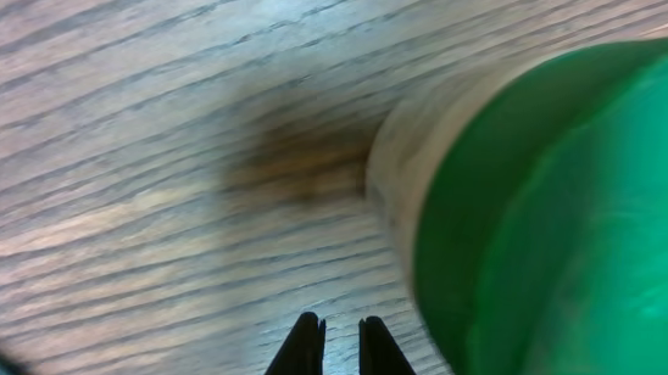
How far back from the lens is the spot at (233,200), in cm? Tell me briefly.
About 12.4 centimetres.
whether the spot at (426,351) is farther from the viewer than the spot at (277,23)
yes
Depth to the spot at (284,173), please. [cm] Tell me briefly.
Maybe 12.3 centimetres.
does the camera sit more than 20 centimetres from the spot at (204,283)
no
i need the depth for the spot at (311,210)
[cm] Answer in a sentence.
It's roughly 12.6 centimetres from the lens.
